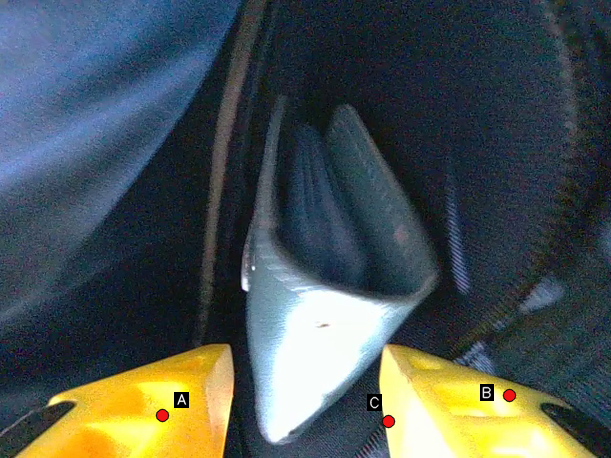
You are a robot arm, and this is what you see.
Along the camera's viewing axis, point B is 6.7 cm out.
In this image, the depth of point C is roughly 8.7 cm.
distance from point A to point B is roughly 6.1 cm
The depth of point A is 6.1 cm.
